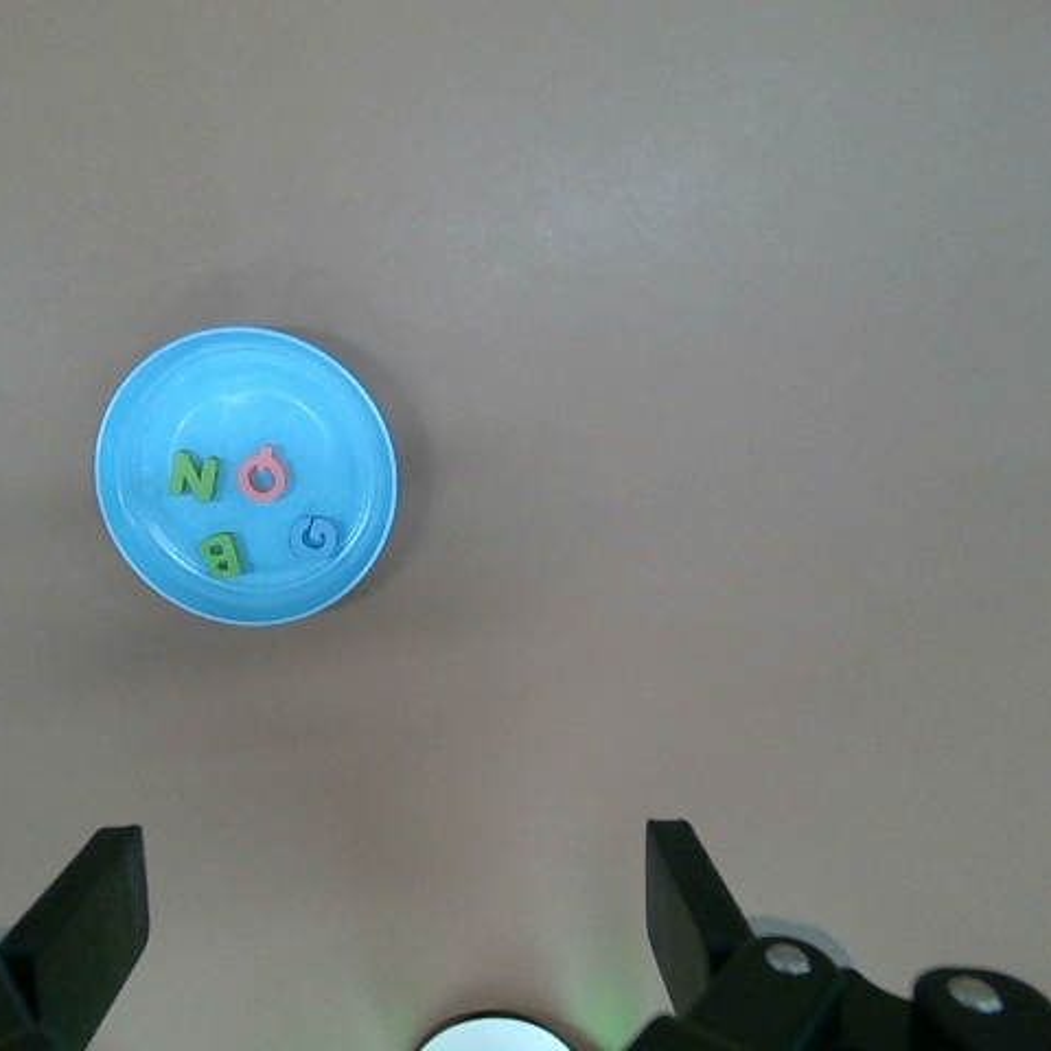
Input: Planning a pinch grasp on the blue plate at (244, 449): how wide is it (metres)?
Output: approximately 0.196 metres
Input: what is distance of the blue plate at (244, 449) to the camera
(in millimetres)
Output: approximately 568 millimetres
